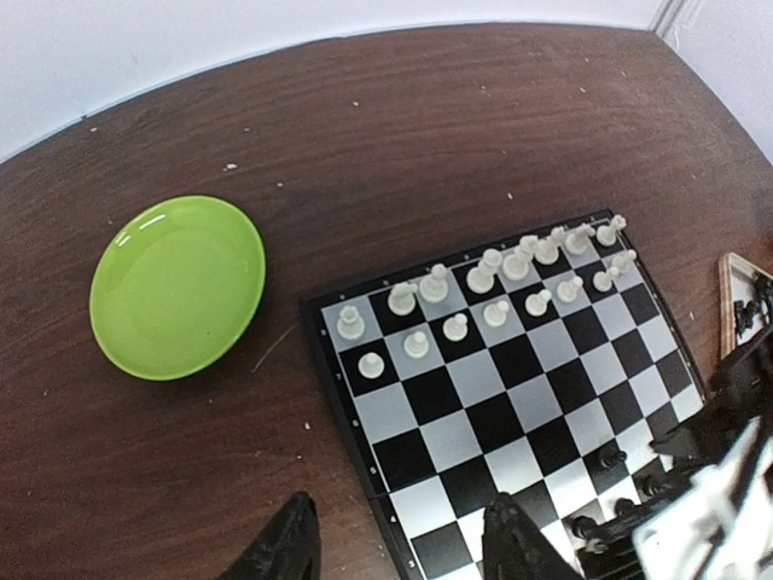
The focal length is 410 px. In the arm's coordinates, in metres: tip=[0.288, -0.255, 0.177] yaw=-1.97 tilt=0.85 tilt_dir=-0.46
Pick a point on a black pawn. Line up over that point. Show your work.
Black pawn: at (583, 525)
Spot straight below the gripper: (384, 489)
Gap right in the image ≈ 0.131 m
Gap up in the image ≈ -0.033 m
Image right, in the arm's axes = (cos(yaw), sin(yaw)) = (cos(-1.97), sin(-1.97)) = (-0.389, -0.921)
Image up, in the arm's axes = (-sin(yaw), cos(yaw)) = (0.921, -0.389)
Move = gap right × image right + gap up × image up = 0.131 × (-0.389, -0.921) + (-0.033) × (0.921, -0.389) = (-0.081, -0.108) m
Goal = tip + move = (0.288, -0.255) + (-0.081, -0.108) = (0.207, -0.363) m
Length of the move = √((-0.081)² + (-0.108)²) = 0.135 m
Lined up before the move (within 0.02 m)? 0.135 ≥ 0.02, so no
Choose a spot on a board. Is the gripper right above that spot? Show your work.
Board: at (511, 410)
Spot straight below the gripper: (384, 489)
Gap right in the image ≈ 0.083 m
Gap up in the image ≈ 0.049 m
Image right, in the arm's axes = (cos(yaw), sin(yaw)) = (cos(-1.97), sin(-1.97)) = (-0.389, -0.921)
Image up, in the arm's axes = (-sin(yaw), cos(yaw)) = (0.921, -0.389)
Move = gap right × image right + gap up × image up = 0.083 × (-0.389, -0.921) + 0.049 × (0.921, -0.389) = (0.013, -0.096) m
Goal = tip + move = (0.288, -0.255) + (0.013, -0.096) = (0.301, -0.351) m
Length of the move = √(0.013² + (-0.096)²) = 0.097 m
Lined up (within 0.02 m)? 0.097 ≥ 0.02, so no
